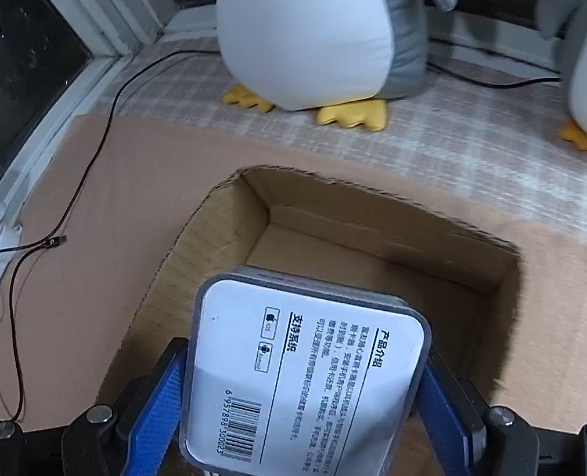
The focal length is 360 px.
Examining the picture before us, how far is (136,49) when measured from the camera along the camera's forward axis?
18.19 inches

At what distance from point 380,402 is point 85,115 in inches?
19.61

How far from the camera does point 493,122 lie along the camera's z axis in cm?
24.4

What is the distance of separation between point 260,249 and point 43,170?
0.38 metres

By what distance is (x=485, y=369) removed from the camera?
0.14 m

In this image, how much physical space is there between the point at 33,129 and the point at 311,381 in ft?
1.78

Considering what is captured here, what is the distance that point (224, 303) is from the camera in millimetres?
95

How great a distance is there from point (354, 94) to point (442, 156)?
0.08 meters

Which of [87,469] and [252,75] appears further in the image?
[252,75]

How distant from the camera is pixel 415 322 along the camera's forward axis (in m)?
0.09

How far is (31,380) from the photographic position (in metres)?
0.26

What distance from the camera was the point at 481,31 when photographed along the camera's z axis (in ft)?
0.87

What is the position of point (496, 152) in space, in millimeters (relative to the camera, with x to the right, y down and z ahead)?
(151, -65, 232)

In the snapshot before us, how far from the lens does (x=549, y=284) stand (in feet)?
0.59

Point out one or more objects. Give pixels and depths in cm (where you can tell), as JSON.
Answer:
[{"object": "open box", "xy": [501, 287]}, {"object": "plastic case", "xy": [303, 369], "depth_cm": 9.3}, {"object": "checked cloth", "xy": [472, 160], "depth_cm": 23.5}]

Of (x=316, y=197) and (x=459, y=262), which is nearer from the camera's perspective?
(x=459, y=262)

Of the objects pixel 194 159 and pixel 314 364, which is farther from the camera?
pixel 194 159

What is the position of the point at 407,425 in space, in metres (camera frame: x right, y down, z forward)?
(0.061, 0.101, 0.167)
